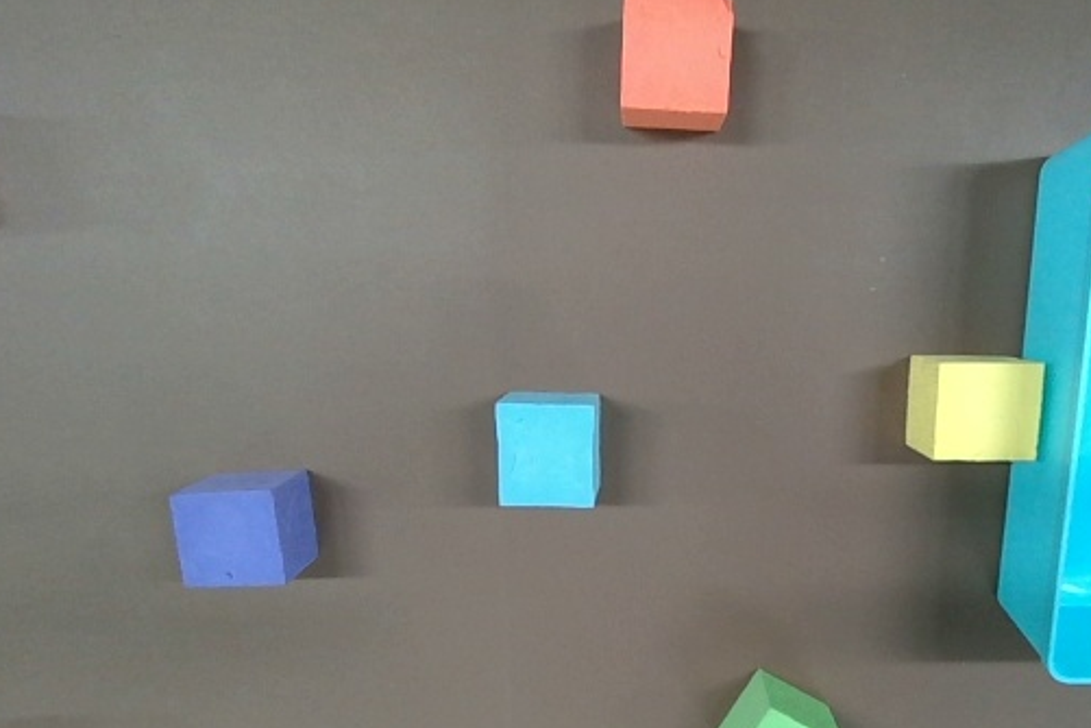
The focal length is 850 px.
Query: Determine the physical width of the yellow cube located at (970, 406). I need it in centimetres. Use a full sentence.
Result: A gripper closing on the yellow cube located at (970, 406) needs an opening of about 7.8 centimetres.
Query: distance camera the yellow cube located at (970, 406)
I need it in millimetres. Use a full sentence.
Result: The camera is separated from the yellow cube located at (970, 406) by 503 millimetres.
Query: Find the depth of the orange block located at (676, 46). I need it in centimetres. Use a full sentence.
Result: Seen from the camera, the orange block located at (676, 46) lies at a depth of 45.4 centimetres.
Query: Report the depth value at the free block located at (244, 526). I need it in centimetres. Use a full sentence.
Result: From the viewpoint of this photo, the free block located at (244, 526) is 50.8 centimetres away.
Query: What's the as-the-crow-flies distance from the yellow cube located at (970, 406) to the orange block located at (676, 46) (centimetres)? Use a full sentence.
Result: From the yellow cube located at (970, 406) to the orange block located at (676, 46) it is 26.3 centimetres.
